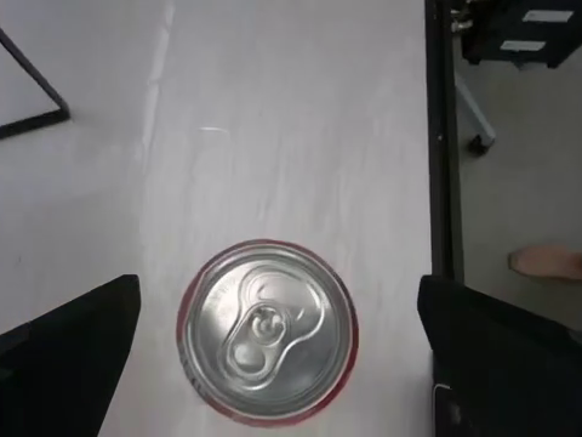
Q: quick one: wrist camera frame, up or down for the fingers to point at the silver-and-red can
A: Down
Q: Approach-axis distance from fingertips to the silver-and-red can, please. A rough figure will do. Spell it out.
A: Four inches
